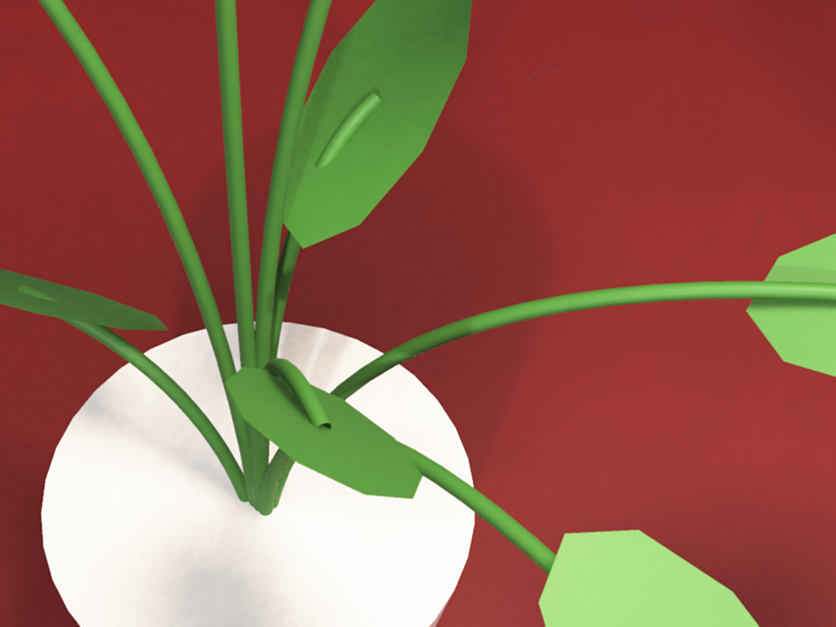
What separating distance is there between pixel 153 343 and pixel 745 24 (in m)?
0.264

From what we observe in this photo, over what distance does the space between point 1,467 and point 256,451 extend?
0.186m

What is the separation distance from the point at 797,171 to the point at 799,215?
0.066 ft

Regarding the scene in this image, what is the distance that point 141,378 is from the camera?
1.892 feet

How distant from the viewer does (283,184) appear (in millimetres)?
440

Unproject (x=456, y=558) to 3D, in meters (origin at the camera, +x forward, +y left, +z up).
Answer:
(0.548, -0.010, -0.065)

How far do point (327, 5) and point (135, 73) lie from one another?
0.387 metres

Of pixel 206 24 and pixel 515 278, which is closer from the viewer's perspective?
pixel 515 278

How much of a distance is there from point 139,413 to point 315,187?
5.23 inches

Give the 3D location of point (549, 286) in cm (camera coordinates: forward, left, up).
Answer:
(72.4, -4.6, 0.9)

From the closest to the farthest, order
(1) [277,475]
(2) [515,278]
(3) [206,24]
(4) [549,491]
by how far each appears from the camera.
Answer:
(1) [277,475]
(4) [549,491]
(2) [515,278]
(3) [206,24]

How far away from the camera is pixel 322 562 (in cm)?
54.6

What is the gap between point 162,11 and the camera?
79.1cm

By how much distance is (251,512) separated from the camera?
55.4 centimetres

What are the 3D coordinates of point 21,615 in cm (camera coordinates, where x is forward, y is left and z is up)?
(65.0, 12.5, -9.6)

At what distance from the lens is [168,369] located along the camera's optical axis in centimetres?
57.8

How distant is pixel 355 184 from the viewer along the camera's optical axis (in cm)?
45.7

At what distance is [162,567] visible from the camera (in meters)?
0.544

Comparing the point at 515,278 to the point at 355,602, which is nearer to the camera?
the point at 355,602

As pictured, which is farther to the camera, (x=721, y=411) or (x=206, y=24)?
(x=206, y=24)

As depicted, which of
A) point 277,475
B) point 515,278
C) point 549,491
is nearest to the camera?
point 277,475

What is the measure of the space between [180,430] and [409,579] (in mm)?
77

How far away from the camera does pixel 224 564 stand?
54.5 cm
